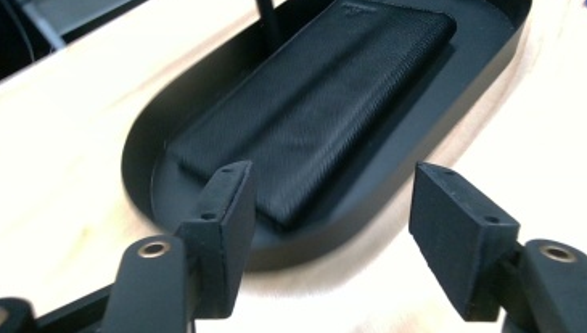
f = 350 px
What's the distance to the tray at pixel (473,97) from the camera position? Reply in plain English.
About 195mm from the camera.
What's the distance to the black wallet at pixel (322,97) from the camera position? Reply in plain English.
About 206mm from the camera.
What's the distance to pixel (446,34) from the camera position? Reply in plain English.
About 235mm from the camera.
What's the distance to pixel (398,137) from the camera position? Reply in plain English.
About 199mm from the camera.
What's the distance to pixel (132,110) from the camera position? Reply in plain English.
About 271mm from the camera.
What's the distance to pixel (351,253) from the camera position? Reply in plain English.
About 165mm from the camera.
